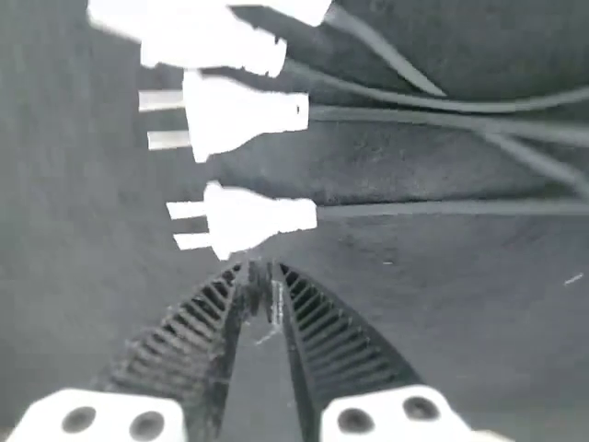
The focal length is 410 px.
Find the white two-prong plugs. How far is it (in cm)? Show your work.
Position in the image: (249, 219)
Edge pixels: (232, 187), (254, 247)
Size in the image = √((254 − 232)² + (247 − 187)²) = 64 px
True size ≈ 2.6 cm
Distance = focal length × true size / size in the image = 410 × 2.6 / 64 = 16.7 cm
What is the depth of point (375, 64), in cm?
13.0
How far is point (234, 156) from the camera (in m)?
0.15
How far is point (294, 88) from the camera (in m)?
0.14
